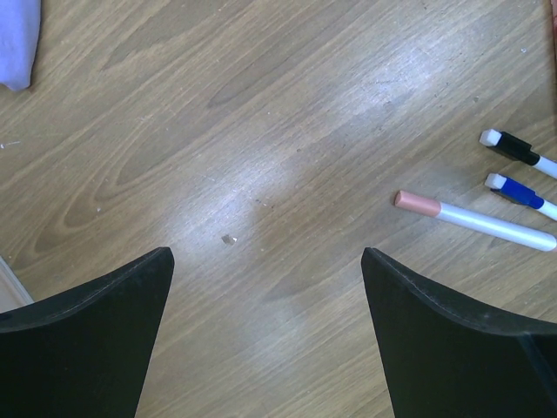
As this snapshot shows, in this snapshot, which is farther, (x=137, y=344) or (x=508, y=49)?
(x=508, y=49)

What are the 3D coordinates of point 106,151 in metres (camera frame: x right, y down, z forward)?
(-0.138, -0.049, 0.269)

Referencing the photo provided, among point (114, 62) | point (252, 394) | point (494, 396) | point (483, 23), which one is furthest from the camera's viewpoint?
point (252, 394)

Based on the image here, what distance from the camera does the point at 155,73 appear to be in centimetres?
26.0

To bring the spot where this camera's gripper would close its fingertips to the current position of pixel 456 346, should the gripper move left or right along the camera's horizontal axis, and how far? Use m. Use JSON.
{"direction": "right", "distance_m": 0.043}

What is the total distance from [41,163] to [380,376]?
12.76 inches

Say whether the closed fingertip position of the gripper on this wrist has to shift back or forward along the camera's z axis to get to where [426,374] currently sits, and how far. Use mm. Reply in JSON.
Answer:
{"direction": "back", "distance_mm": 63}

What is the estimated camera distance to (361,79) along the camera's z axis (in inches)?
9.85

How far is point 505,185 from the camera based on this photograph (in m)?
0.24

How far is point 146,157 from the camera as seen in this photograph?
267 millimetres

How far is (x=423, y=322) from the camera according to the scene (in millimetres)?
87

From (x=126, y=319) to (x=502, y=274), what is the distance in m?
0.27

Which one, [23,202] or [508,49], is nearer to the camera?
[508,49]

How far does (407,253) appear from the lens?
10.28 inches

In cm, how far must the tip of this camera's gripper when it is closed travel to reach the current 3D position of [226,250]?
12.7

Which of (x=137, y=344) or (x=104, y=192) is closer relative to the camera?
(x=137, y=344)

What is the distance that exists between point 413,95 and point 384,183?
67 mm

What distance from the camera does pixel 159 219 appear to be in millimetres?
271

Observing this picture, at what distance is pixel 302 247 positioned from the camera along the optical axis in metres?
0.27

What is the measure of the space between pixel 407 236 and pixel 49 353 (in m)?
0.24

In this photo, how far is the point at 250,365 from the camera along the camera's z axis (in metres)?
0.28

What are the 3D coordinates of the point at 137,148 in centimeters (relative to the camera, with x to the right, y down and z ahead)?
(-11.3, -5.1, 26.7)

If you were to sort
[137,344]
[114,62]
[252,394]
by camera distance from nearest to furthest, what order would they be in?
[137,344] → [114,62] → [252,394]

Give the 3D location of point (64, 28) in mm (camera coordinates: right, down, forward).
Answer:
(-167, -143, 261)

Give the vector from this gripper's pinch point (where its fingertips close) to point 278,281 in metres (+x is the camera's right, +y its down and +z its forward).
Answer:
(0.005, 0.035, 0.121)

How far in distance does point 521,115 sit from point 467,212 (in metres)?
0.08

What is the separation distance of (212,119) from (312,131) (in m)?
0.08
